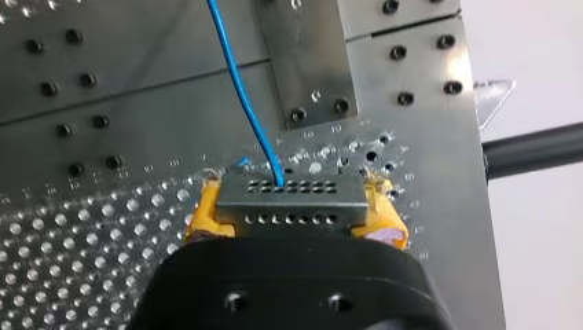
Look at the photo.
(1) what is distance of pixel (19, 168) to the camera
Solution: ~318 mm.
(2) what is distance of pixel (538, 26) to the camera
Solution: ~295 mm.
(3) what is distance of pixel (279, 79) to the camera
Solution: ~293 mm.
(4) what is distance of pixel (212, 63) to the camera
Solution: ~293 mm.
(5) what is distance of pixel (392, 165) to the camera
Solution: ~307 mm.
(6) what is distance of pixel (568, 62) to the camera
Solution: ~301 mm.
